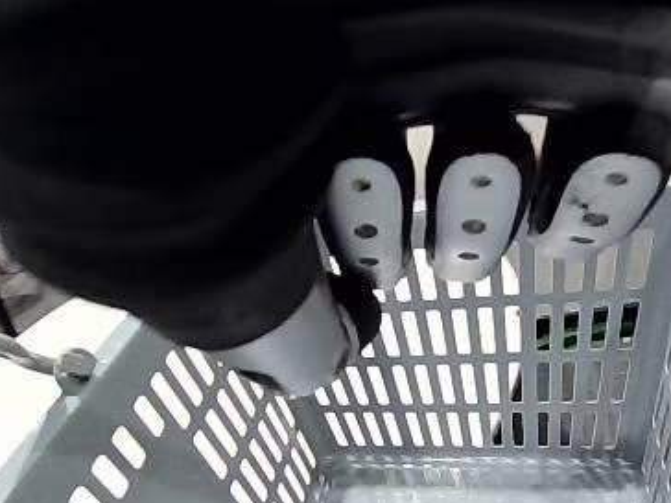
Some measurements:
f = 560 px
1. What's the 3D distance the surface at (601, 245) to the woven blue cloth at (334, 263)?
Not visible
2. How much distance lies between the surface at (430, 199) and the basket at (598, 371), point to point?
269 mm
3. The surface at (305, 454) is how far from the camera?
367 mm
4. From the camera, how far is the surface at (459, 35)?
64 mm
